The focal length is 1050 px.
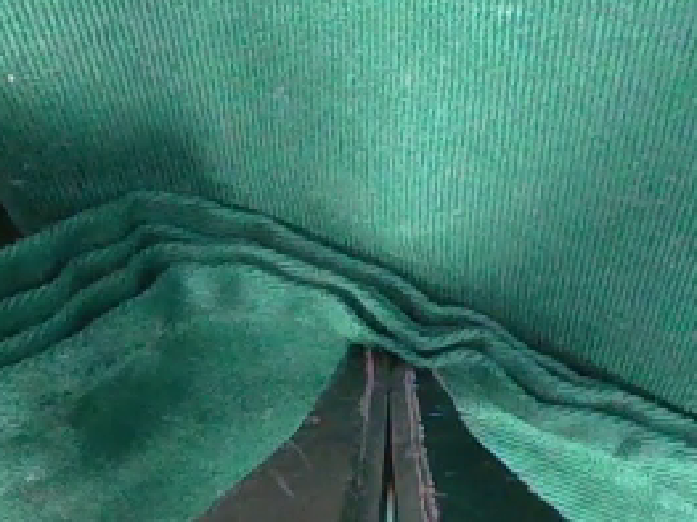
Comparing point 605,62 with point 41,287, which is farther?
point 41,287

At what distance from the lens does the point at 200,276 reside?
5.09 inches

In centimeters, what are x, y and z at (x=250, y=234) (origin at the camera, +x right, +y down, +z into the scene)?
(-1.2, -0.3, 12.8)

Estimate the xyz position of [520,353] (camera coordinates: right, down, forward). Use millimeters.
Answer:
(21, 11, 127)

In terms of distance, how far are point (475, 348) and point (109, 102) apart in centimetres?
5.2

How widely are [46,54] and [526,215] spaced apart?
5.5 centimetres

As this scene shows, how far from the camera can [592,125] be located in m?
0.103

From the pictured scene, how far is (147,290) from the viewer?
0.128 metres

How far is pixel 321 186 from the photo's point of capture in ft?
0.399

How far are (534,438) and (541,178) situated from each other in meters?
0.038

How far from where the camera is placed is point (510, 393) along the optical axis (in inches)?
5.12

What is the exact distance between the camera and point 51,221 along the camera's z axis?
133 millimetres

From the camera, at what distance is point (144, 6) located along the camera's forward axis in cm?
10.9

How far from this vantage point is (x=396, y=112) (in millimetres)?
110

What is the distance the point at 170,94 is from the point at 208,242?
0.065ft

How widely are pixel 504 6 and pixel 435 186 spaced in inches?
0.97

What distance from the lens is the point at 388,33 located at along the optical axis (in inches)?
4.08

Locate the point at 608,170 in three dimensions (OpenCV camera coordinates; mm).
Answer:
(27, -9, 106)

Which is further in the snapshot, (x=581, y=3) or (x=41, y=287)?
(x=41, y=287)

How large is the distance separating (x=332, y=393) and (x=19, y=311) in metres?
0.036

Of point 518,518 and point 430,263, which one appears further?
point 430,263
